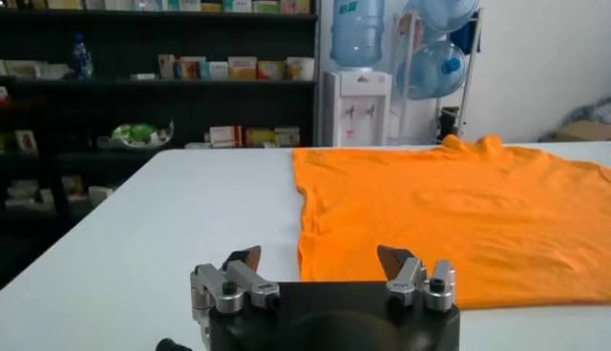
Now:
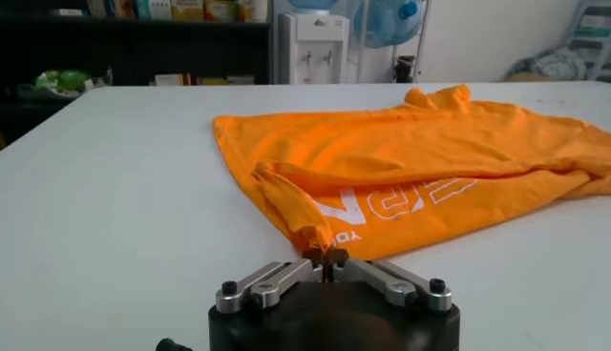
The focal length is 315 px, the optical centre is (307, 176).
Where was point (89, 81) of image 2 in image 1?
[154, 133]
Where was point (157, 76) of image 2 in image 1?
[211, 128]
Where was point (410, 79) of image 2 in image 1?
[455, 130]
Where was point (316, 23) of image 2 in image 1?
[359, 79]
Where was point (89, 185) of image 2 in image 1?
[156, 251]
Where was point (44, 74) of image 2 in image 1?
[119, 128]
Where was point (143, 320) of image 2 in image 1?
out of view
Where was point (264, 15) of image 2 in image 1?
[311, 73]
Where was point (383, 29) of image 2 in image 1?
[426, 82]
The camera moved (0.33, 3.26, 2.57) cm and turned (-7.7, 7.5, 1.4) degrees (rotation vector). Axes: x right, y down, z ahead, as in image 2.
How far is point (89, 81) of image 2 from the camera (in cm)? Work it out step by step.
Match in image 1: (154, 133)
Lens distortion: small
Corrected for the turn = (154, 133) rotated by (7.7, -7.5, -1.4) degrees = (92, 88)
Parallax in y = 88 - 81 = 7 px, too small to triangulate
Estimated depth ≈ 146.9 cm
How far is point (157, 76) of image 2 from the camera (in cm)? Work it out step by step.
Match in image 1: (211, 128)
Lens distortion: small
Corrected for the turn = (211, 128) rotated by (7.7, -7.5, -1.4) degrees = (158, 83)
Parallax in y = 83 - 76 = 7 px, too small to triangulate
Estimated depth ≈ 164.7 cm
